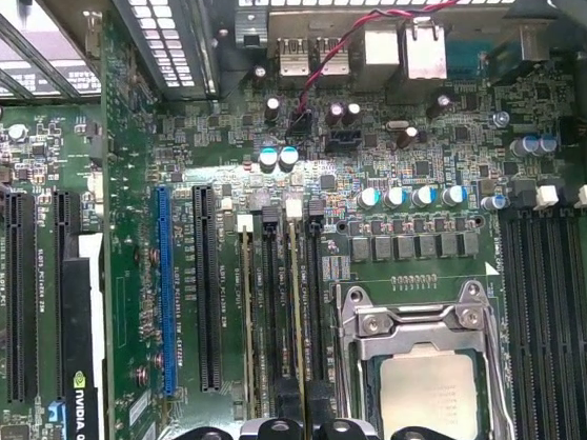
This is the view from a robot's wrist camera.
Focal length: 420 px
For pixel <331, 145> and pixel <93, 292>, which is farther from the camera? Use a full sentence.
Between pixel <331, 145> and pixel <93, 292>, the greater distance from the camera belongs to pixel <331, 145>.
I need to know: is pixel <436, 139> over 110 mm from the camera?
Yes.
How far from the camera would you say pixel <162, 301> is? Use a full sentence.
Pixel <162, 301> sits 176 mm from the camera.
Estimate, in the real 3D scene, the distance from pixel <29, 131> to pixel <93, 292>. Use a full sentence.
The distance separating pixel <29, 131> and pixel <93, 292> is roughly 114 mm.
